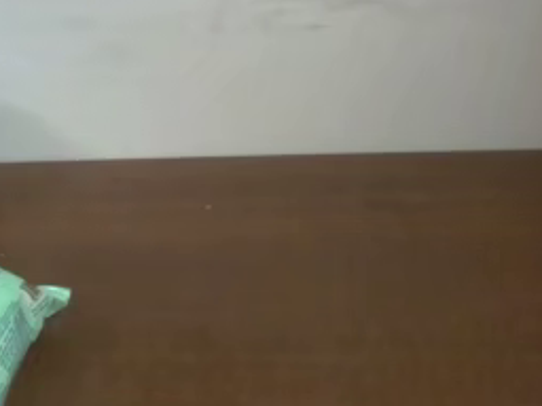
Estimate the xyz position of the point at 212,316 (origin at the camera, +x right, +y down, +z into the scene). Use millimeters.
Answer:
(-37, 70, 419)

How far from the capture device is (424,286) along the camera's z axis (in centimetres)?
45.4

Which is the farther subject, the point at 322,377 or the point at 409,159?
the point at 409,159

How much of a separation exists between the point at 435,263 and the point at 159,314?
7.43 inches

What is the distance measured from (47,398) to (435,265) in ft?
0.87

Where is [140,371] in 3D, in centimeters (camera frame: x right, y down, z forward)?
(-7.2, 9.3, 37.0)

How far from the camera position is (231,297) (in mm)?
438

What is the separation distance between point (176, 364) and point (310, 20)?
0.33 meters

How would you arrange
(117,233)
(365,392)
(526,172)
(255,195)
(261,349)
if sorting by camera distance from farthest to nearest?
(526,172)
(255,195)
(117,233)
(261,349)
(365,392)

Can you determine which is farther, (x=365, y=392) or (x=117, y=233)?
(x=117, y=233)

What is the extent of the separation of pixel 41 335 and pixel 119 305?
0.05 meters

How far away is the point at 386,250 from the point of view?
1.622 ft

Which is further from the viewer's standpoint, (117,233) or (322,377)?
(117,233)

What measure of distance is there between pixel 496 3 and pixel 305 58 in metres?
0.16

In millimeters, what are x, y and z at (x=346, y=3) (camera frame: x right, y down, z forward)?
(59, -164, 585)

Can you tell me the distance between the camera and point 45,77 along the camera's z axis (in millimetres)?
594

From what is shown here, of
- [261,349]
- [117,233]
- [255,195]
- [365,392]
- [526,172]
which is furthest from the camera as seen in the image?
[526,172]

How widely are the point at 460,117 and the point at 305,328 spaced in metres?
0.31

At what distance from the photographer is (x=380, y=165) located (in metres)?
0.62

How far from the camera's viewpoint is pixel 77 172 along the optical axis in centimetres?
60.5

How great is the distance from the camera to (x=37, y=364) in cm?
37.2

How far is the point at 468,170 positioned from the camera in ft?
2.01

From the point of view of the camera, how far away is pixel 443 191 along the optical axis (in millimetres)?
579
